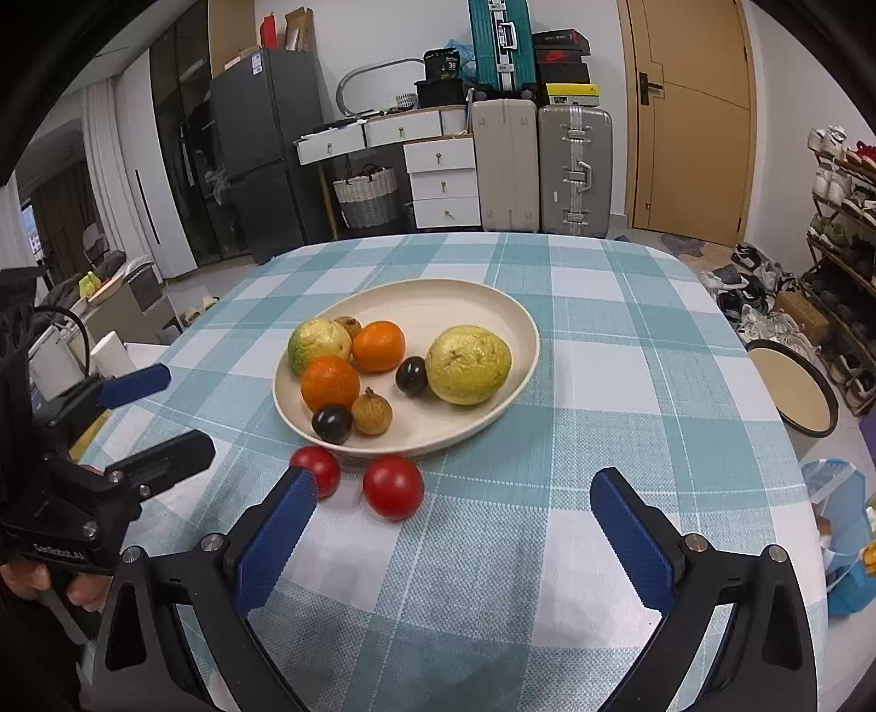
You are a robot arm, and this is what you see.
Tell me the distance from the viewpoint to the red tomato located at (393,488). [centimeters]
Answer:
15.1
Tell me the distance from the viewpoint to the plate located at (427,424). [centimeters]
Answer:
20.8
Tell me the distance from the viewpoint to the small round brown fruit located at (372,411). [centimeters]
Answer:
19.1
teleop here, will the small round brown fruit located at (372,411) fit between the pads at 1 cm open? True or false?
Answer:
False.
